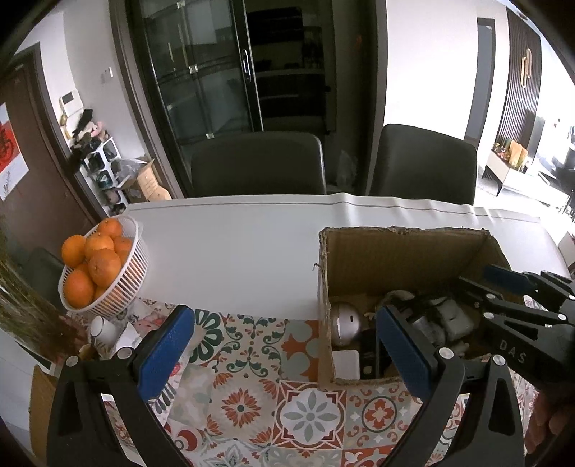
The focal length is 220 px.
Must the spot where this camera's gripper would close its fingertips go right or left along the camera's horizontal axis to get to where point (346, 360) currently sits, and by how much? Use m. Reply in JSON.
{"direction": "right", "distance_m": 0.074}

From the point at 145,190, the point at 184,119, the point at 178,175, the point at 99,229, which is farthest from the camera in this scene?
the point at 178,175

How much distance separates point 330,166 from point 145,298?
60.09 inches

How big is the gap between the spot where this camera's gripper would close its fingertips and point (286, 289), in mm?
226

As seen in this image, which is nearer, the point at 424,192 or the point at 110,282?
the point at 110,282

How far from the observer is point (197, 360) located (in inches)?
11.09

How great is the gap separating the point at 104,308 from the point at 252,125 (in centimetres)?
130.2

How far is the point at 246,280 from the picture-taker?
371 millimetres

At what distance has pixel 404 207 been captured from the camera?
45.2cm

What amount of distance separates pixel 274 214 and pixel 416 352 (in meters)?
0.43

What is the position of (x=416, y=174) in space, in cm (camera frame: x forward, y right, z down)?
(58.2, 41.3, -21.9)

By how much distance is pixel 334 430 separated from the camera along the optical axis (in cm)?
20.4

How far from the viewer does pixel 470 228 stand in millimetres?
392

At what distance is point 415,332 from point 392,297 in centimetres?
23.5

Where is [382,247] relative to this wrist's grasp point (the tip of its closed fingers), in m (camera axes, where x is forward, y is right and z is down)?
(0.098, 0.108, -0.031)

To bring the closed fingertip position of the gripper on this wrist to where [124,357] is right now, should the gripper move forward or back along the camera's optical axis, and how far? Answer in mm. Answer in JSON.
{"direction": "back", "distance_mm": 70}

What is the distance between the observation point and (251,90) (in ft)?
3.48

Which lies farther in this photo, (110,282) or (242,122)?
(242,122)

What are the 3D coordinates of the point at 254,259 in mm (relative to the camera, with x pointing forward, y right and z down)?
(398, -55, 28)

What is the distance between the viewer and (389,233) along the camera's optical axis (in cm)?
21.3

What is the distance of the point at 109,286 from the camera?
29.1cm

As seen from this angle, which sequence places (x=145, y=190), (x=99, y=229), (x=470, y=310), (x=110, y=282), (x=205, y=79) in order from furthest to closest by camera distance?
(x=145, y=190) > (x=205, y=79) > (x=99, y=229) > (x=110, y=282) > (x=470, y=310)

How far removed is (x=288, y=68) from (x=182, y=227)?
9.233 feet

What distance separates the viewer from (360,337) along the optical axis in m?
0.26

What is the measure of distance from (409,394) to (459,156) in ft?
2.29

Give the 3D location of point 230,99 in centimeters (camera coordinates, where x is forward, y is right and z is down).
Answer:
(113.0, -33.9, -89.9)

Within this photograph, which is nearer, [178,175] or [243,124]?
[243,124]
